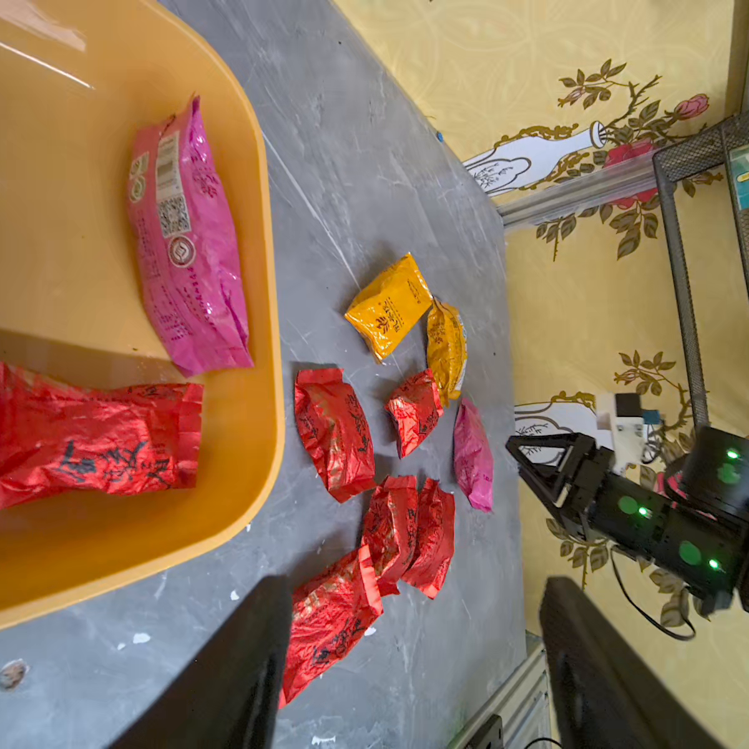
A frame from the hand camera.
To be in line with the storage box at [261, 414], the fingertips should slide 3.3in left.
Along the tool axis, the storage box at [261, 414] sits beyond the tool tip by 5.4in.
